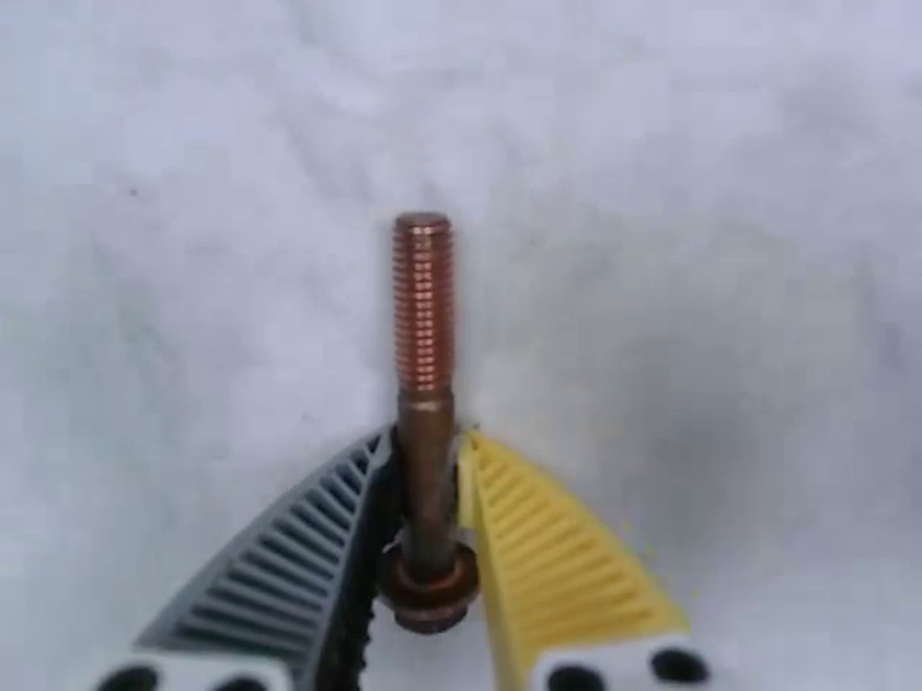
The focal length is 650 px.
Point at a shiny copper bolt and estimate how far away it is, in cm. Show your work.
Location: (430, 569)
Edge pixels: (429, 213), (429, 632)
Size in the image = 632 - 213 = 419 px
Actual size ≈ 7.8 cm
Distance from the camera = focal length · actual size / size in the image = 650 · 7.8 / 419 = 12.1 cm
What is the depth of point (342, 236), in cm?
11.2
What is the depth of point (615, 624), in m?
0.08
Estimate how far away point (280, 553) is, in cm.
9.3
